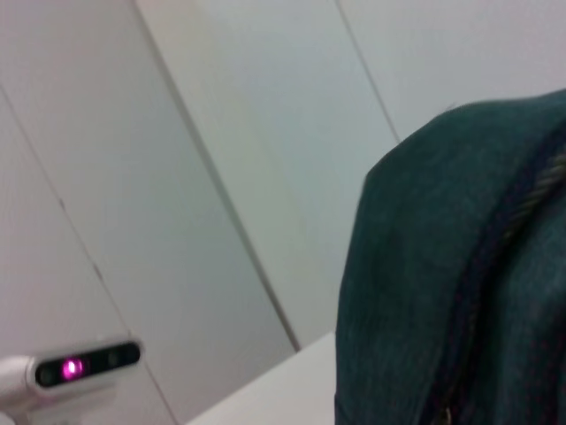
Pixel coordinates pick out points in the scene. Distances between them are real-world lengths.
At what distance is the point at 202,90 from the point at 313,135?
1.554 feet

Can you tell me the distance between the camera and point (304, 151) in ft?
2.941

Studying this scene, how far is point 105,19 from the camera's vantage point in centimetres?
147.4

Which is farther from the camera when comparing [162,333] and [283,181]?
[162,333]

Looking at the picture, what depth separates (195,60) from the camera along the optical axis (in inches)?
46.45

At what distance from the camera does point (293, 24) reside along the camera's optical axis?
76.0cm

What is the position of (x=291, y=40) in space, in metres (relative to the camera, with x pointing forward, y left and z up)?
(0.782, -0.004, 0.253)

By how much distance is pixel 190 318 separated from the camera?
4.808ft

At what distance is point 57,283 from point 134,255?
20.5 centimetres

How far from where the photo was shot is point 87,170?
1.450 metres

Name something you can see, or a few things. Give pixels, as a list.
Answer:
- pink light [70,369]

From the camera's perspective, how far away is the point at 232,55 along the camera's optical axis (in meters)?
0.988

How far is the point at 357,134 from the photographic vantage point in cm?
73.6

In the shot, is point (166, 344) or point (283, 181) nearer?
point (283, 181)

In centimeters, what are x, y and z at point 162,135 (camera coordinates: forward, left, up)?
(149.7, 35.3, 22.2)

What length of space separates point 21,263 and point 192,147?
53.5 centimetres

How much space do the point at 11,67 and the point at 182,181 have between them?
529mm

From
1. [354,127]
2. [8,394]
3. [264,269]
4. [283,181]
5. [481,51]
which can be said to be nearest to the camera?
[8,394]
